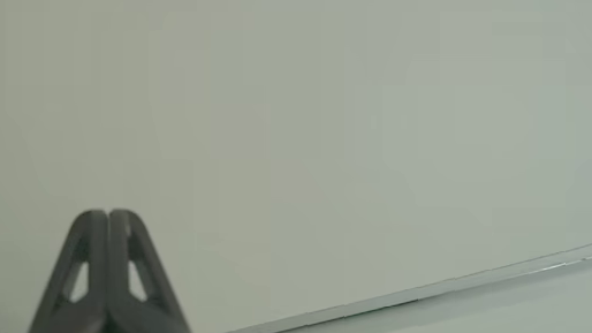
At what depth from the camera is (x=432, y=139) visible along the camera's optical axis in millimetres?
811

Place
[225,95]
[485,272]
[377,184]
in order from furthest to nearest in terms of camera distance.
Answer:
[485,272]
[377,184]
[225,95]

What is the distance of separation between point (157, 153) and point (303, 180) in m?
0.203

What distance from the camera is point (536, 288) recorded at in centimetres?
97.6

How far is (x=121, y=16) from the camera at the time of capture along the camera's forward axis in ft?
2.083

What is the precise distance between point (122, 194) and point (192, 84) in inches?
7.22

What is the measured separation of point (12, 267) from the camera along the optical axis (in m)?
0.769

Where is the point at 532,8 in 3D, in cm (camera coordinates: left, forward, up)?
(-26.2, 75.0, 18.0)

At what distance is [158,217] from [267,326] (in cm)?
28.0

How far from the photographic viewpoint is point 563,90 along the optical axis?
814mm

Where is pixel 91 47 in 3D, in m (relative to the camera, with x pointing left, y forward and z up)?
(0.238, 0.643, 0.145)

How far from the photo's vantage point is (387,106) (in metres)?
0.772

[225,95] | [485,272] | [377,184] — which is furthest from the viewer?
[485,272]

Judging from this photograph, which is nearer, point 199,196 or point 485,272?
point 199,196

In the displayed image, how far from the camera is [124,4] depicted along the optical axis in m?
0.629

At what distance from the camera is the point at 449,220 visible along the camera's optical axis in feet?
2.901

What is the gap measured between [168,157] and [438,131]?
1.140 ft

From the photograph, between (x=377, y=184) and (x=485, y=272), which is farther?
(x=485, y=272)

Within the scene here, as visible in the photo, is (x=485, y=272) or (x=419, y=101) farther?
(x=485, y=272)

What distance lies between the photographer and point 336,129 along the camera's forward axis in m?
0.773

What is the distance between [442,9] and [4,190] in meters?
0.594

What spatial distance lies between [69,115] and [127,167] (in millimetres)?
106

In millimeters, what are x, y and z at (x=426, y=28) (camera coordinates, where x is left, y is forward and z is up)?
(-146, 733, 161)
